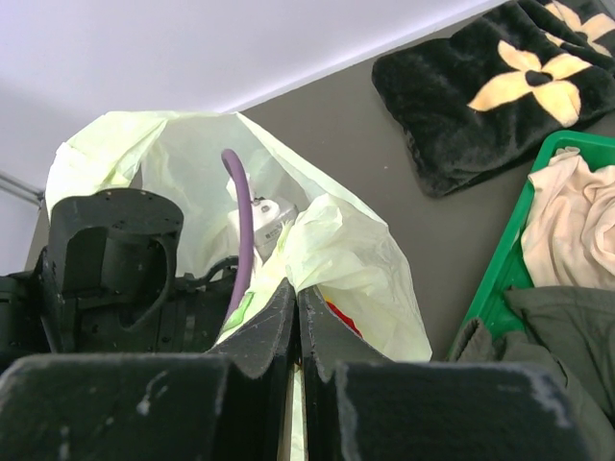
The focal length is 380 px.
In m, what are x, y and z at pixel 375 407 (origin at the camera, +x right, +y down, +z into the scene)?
(0.006, 0.015, 0.031)

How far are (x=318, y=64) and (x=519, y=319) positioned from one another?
1.741ft

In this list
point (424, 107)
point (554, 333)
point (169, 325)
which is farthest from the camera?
point (424, 107)

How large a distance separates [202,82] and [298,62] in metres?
0.180

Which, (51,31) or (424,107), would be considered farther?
(51,31)

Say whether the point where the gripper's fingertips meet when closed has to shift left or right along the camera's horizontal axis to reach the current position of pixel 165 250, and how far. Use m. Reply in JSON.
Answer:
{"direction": "left", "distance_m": 0.079}

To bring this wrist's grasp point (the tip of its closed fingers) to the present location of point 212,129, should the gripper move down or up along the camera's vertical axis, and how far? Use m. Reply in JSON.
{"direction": "up", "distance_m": 0.103}

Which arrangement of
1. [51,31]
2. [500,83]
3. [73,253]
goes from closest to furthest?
[73,253] < [500,83] < [51,31]

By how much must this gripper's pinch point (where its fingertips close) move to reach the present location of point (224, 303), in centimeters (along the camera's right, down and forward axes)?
(-5.8, 3.1, 13.0)

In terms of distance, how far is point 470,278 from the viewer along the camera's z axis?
433 mm

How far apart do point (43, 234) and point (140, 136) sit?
29.04 inches

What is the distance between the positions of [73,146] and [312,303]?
0.768 feet

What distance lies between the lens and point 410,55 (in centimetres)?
49.7

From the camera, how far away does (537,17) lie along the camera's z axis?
0.472 m

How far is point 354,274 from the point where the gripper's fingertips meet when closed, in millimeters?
22

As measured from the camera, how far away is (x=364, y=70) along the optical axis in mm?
633

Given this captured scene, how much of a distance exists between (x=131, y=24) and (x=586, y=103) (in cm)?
63.2

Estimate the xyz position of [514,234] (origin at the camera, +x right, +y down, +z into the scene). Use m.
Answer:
(0.207, 0.001, 0.373)

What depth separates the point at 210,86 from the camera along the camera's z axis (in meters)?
0.702

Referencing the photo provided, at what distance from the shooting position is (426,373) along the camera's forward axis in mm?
33

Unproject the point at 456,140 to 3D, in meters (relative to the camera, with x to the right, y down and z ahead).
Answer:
(0.174, -0.108, 0.437)

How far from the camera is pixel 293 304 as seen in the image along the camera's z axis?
0.112 meters

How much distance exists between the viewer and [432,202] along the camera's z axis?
0.488m

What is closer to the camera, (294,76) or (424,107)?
(424,107)

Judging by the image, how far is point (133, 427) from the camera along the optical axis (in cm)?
3.0

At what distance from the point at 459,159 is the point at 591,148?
12.7cm

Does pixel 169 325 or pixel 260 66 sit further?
pixel 260 66
